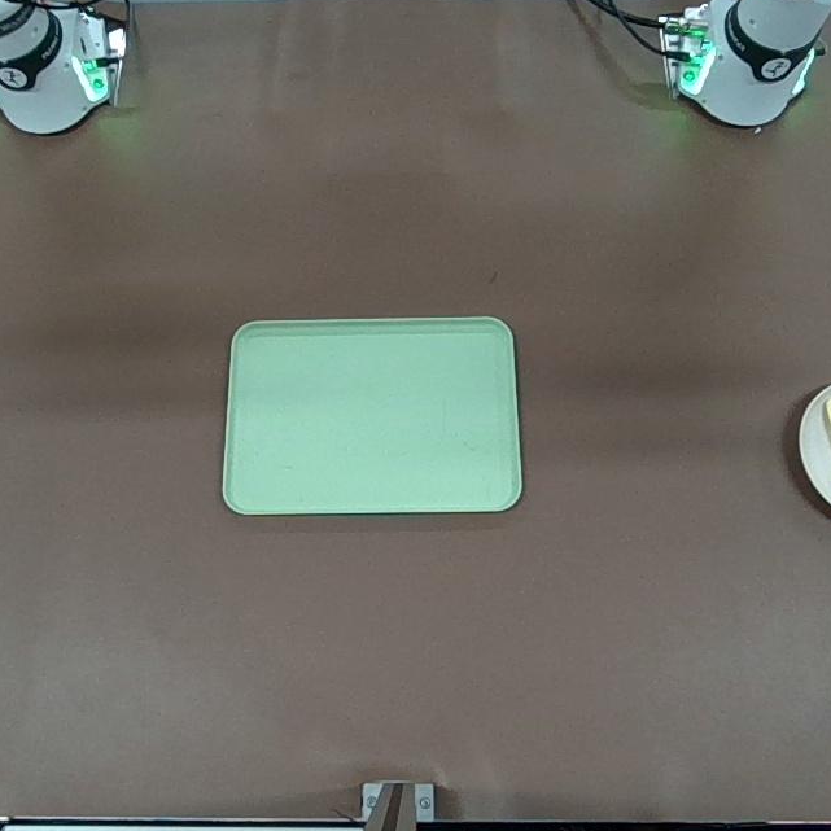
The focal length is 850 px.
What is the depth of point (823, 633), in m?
1.027
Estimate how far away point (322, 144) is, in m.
1.280
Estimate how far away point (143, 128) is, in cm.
130.9
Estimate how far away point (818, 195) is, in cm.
124.6
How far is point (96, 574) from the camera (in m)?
1.069
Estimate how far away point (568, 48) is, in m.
1.348
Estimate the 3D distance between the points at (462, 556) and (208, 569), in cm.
31.8
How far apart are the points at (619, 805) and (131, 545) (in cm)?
65.7
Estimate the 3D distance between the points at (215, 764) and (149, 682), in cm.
12.4
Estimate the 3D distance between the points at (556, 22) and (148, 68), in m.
0.653
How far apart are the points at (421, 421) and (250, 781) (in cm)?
47.7
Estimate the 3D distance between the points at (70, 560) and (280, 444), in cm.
30.0
